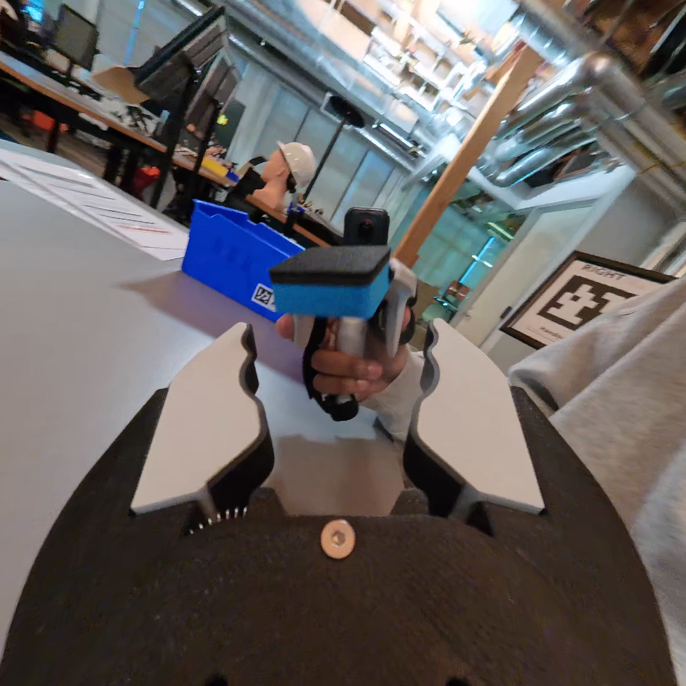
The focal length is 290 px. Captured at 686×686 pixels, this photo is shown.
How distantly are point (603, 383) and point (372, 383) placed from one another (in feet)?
0.695

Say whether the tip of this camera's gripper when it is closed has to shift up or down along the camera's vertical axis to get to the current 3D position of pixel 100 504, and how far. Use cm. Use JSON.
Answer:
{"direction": "down", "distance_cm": 4.2}

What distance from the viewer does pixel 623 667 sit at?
40 mm

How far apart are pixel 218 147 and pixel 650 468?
5.641m

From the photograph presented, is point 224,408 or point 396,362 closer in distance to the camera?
point 224,408

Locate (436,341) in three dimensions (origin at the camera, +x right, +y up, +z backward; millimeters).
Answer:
(35, 0, -109)

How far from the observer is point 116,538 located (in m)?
0.054

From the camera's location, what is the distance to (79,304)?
0.250 metres

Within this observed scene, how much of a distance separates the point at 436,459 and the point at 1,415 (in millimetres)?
214

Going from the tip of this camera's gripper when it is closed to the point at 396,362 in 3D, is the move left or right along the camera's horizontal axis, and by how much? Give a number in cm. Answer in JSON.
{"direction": "right", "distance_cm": 5.2}

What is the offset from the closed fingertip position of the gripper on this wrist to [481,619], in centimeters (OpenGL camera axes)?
(2.1, -4.9, 10.3)

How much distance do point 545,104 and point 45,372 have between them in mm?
3186

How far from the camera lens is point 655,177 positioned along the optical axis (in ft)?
7.168

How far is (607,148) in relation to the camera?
7.166 feet

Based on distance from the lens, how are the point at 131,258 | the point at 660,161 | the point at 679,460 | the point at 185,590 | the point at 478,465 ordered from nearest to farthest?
the point at 185,590
the point at 478,465
the point at 679,460
the point at 131,258
the point at 660,161

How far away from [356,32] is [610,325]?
16.918 feet

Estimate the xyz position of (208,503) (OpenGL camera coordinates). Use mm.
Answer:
(-29, -35, -62)

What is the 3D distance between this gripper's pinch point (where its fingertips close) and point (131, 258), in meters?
0.373

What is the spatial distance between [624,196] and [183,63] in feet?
11.039

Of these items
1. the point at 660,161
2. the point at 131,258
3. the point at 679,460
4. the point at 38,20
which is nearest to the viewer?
the point at 679,460

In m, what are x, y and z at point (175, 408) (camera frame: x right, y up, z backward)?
(-0.047, -0.018, -0.081)

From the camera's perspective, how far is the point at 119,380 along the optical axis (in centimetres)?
20.6

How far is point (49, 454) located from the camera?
14.5 cm

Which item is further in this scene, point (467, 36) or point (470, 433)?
point (467, 36)

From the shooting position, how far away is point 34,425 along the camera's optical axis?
0.152 m

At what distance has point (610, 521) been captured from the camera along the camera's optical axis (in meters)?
0.056
